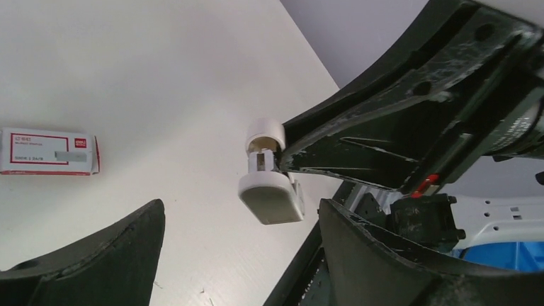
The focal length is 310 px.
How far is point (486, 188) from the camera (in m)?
0.644
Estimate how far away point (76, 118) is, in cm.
30.5
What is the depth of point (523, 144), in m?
0.181
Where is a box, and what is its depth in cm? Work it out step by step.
Pixel: (32, 151)
Opposite edges: (46, 130), (46, 174)
Apparent span = 174 - 130 = 44 px
Physical span ≈ 4.0 cm
Distance = focal length × physical span / apparent span = 310 × 4.0 / 44 = 28.2 cm
